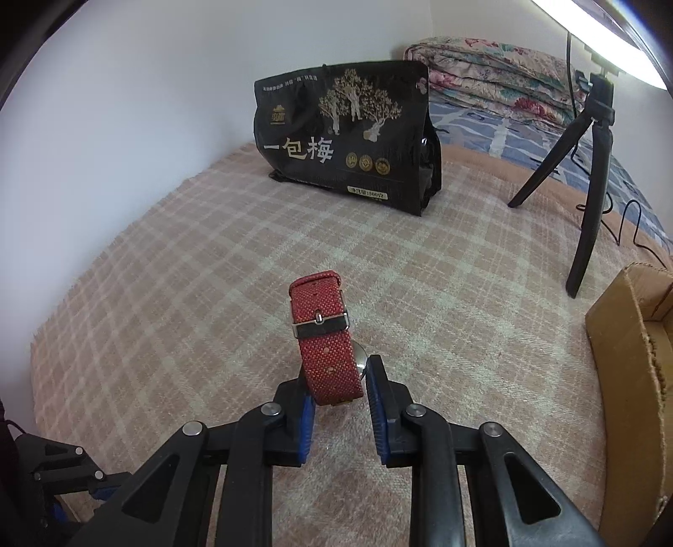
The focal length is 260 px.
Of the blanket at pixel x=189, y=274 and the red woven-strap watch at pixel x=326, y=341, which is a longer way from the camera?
blanket
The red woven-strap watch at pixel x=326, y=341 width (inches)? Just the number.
0.7
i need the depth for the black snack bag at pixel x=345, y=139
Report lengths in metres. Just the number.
0.236
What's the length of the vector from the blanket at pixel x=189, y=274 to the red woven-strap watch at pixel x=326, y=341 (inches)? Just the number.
8.2
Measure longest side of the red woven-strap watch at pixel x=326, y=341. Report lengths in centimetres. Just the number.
4.9
